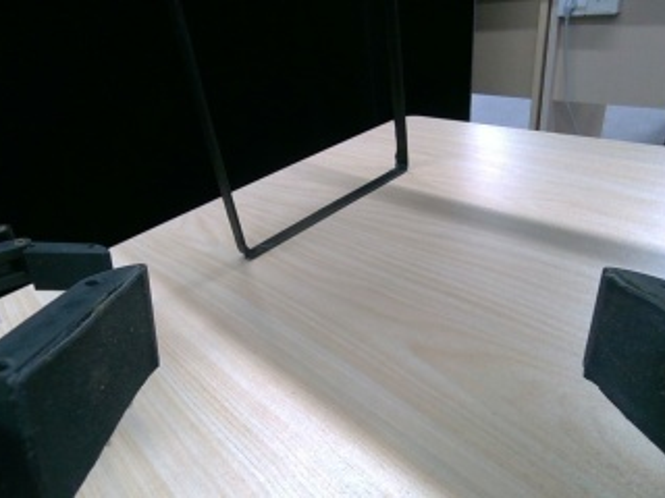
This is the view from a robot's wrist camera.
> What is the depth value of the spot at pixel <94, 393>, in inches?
Approximately 2.8 inches
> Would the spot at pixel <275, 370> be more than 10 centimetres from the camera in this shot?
Yes
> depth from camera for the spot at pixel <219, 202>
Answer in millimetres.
Approximately 456 millimetres
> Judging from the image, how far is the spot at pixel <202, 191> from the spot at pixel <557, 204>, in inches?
Approximately 31.8 inches
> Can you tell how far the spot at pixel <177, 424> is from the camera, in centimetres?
Approximately 22.5 centimetres
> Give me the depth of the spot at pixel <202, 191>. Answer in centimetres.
Approximately 101.1 centimetres
